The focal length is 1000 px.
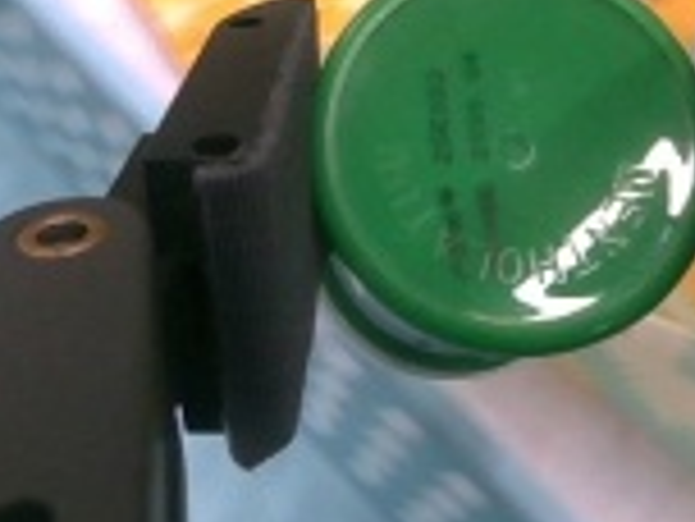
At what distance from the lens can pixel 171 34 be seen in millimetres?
262

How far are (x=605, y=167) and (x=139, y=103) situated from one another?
0.104 meters

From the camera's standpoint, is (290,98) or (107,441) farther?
(290,98)

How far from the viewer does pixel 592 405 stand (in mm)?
244

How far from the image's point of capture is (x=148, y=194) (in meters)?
0.080

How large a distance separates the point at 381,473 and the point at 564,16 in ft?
0.430

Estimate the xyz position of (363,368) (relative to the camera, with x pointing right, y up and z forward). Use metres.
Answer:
(0.003, -0.017, 0.166)

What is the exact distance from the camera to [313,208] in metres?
0.090

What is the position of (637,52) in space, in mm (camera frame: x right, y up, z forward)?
(27, 19, 89)

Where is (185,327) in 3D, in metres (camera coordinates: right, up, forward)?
(-0.013, -0.005, 0.082)

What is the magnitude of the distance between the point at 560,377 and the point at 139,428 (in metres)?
0.198

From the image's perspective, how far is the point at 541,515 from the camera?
0.505 feet

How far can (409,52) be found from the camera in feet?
0.292

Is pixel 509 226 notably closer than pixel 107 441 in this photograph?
No

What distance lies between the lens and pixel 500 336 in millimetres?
85

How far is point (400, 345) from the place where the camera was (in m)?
0.101

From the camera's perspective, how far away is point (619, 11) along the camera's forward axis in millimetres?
90

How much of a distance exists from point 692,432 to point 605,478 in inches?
1.40

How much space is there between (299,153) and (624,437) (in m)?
0.179
